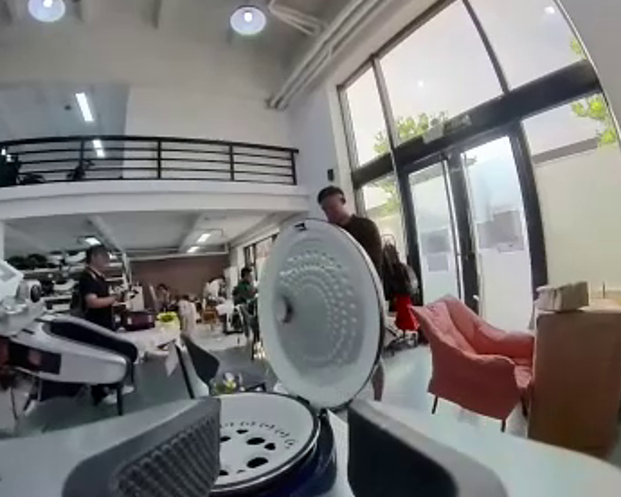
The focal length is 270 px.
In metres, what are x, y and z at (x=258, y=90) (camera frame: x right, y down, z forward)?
(-1.032, -3.296, 5.227)

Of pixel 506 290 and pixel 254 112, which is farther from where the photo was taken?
pixel 254 112

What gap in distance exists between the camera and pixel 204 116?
4633 millimetres

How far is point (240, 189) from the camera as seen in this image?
4507mm

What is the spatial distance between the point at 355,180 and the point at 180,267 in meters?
5.142

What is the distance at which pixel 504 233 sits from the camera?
2.583 meters

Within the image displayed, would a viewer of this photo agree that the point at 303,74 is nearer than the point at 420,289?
No

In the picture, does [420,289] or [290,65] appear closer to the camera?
[420,289]

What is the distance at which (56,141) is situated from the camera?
10.606 feet

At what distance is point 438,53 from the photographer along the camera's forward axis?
118.50 inches

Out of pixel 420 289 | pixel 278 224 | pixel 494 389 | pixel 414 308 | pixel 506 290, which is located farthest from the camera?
pixel 278 224

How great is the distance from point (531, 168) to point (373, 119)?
2.513m

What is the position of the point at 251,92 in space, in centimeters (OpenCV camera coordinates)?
(-116.5, -321.7, 514.7)

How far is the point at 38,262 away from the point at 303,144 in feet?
16.373

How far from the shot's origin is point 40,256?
2.958m

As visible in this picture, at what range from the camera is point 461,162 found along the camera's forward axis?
115.84 inches

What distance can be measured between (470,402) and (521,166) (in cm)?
231.8

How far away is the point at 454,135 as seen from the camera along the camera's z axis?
9.636 ft

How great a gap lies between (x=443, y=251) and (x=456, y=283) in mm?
423

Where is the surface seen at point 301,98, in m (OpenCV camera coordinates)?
(-0.143, -3.051, 5.199)

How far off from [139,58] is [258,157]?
303.4cm

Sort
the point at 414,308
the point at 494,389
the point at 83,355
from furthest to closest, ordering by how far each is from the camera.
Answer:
the point at 414,308 > the point at 494,389 > the point at 83,355

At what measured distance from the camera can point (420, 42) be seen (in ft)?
10.555
